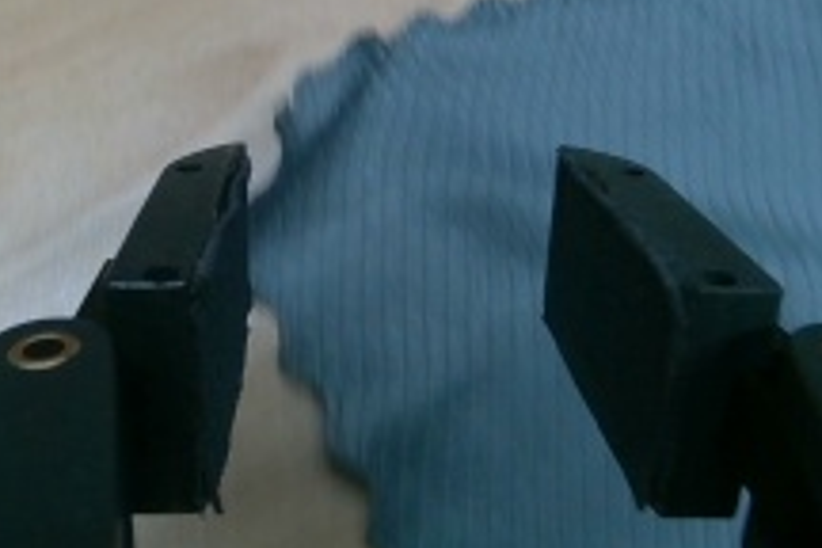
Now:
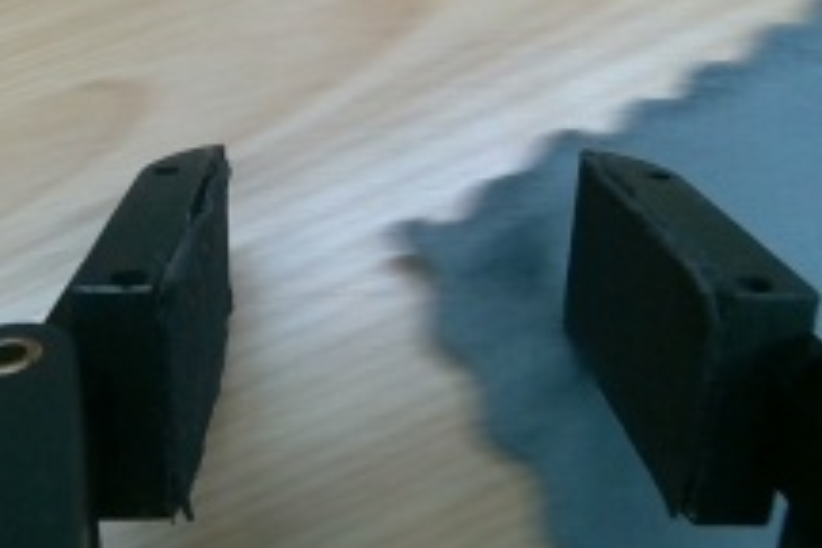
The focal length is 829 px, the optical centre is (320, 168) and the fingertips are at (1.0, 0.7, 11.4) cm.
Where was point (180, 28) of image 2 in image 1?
[34, 101]
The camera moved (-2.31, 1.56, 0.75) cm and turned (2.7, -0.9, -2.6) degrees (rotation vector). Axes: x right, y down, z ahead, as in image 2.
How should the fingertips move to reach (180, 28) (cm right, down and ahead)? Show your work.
In image 1: (34, 101)
Lens distortion: small
Corrected for the turn = (34, 101) rotated by (-2.7, 0.9, 2.6) degrees = (52, 128)
Shift in x = 52 - 180 = -128 px
Pixels from centre = 52 - 320 = -268 px
Depth = (focal length * move right - pixels from centre * move ahead) / shift = (829 * (-2.31) - (-268) * 0.75) / (-128) = (-1914.99 - (-201)) / (-128) = -1713.99 / (-128) = 13.4 cm
Right of the camera = (x - centre x) * depth / focal length = (180 - 320) * 13.4 / 829 = -2.3 cm
Down from the camera = (y - centre y) * depth / focal length = (28 - 168) * 13.4 / 829 = -2.3 cm
Offset = (right, down, depth) - fingertips = (-2.3, -2.3, 13.4) - (1.0, 0.7, 11.4) = (-3.3, -3.0, 2.0) cm
Would closing now pinch that exact spot? no
